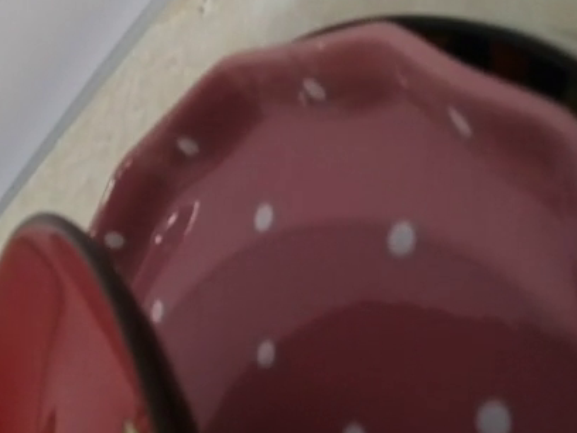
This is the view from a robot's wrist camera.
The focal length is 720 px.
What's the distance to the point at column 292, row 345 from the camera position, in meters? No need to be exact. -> 0.15 m
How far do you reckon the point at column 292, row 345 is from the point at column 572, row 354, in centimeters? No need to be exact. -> 6 cm
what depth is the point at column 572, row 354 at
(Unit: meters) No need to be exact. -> 0.11 m
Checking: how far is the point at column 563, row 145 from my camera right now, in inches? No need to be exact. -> 4 in
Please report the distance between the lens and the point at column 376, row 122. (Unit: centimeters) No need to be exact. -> 15 cm
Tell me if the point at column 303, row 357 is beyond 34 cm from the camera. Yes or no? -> no
